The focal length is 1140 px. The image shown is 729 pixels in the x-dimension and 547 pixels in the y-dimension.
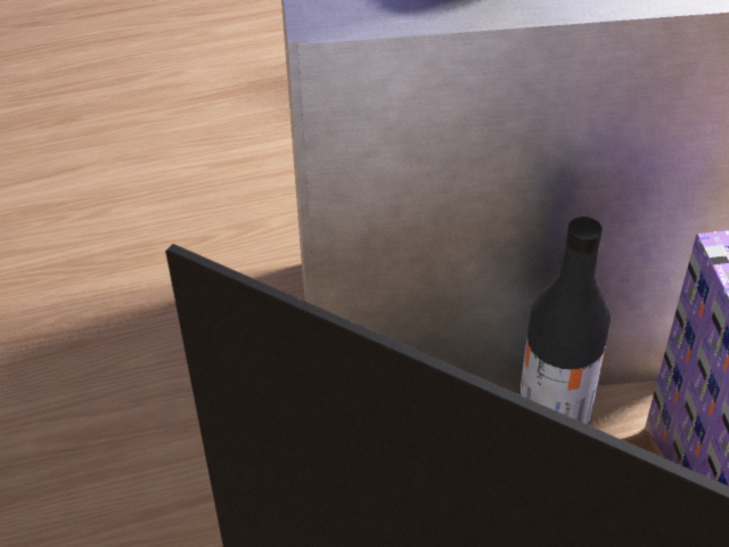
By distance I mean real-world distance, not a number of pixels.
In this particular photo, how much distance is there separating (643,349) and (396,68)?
1.560 feet

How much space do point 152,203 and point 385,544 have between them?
0.81 m

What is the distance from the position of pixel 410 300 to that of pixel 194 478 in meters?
0.30

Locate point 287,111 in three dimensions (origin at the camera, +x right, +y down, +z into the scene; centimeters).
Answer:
(-11.0, -23.3, 163.3)

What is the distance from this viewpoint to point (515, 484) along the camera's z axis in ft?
2.18

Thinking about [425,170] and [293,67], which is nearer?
[293,67]

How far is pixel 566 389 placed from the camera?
44.15 inches

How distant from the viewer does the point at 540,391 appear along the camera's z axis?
1138mm

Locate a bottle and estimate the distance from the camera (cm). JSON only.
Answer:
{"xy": [568, 329], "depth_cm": 106.9}

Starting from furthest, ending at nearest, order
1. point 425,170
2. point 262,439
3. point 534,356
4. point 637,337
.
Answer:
1. point 637,337
2. point 534,356
3. point 425,170
4. point 262,439

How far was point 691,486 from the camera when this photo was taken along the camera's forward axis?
582mm

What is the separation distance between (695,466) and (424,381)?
1.787 ft

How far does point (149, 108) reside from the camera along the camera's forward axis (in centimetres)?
164.3

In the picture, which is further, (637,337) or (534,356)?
(637,337)

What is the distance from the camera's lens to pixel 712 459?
1051 mm

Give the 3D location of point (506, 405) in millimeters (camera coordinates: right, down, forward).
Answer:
(77, 71, 621)

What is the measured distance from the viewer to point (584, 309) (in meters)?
1.06

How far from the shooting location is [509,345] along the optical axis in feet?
3.97
